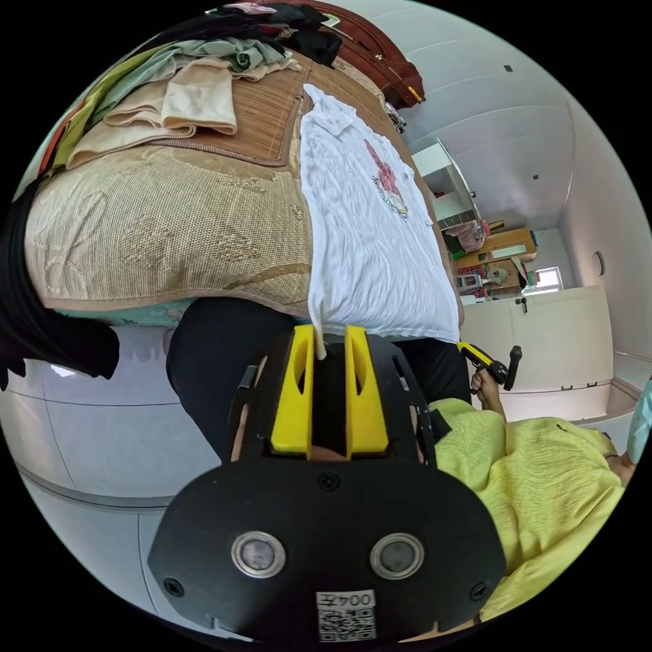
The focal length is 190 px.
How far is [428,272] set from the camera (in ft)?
1.404

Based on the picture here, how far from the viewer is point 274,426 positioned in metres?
0.065

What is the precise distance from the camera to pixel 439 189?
6.965 feet

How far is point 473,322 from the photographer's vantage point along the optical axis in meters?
1.805

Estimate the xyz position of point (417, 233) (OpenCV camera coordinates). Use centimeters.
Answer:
(24.9, -27.9, 46.5)

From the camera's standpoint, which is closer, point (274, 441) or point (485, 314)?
point (274, 441)

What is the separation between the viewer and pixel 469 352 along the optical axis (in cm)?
49.9

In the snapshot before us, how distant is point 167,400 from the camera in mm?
524

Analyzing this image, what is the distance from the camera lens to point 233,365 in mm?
148

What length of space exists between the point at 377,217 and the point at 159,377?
825 mm

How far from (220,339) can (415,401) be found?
153mm

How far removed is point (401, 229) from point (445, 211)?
8.615 ft

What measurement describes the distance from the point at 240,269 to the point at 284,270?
0.120 ft

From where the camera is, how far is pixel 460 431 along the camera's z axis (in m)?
0.227

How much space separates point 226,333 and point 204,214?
98 mm

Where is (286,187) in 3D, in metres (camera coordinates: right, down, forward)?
(-0.045, -0.155, 0.166)

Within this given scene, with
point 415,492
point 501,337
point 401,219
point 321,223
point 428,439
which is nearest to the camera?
point 415,492

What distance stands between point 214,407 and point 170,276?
4.37 inches

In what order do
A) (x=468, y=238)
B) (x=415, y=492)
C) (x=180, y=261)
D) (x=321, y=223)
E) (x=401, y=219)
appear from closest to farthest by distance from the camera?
1. (x=415, y=492)
2. (x=180, y=261)
3. (x=321, y=223)
4. (x=401, y=219)
5. (x=468, y=238)

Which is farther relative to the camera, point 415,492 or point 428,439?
point 428,439

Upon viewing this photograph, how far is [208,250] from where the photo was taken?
0.373 feet

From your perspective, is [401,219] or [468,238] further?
[468,238]

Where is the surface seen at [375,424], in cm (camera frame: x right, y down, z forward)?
(1.8, 3.5, 6.7)
